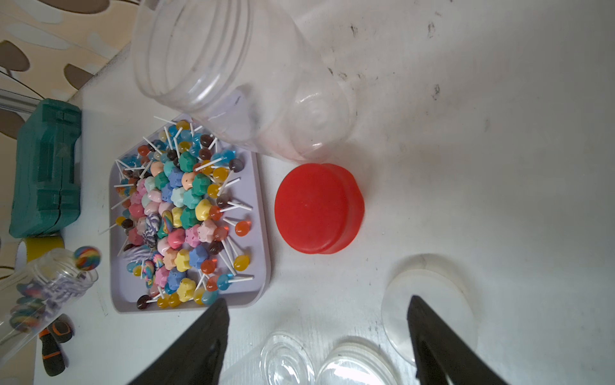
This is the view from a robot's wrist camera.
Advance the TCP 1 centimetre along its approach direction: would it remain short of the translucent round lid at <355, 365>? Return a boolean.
True

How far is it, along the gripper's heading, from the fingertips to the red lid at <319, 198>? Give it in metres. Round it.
0.08 metres.

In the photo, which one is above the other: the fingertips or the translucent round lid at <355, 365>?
The fingertips.

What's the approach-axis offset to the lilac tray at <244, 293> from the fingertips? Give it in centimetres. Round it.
9 centimetres.

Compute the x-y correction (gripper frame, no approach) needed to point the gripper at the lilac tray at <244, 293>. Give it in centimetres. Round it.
7 centimetres left / 10 centimetres down.

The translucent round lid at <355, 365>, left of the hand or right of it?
Right.

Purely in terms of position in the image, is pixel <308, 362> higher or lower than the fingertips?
Lower.

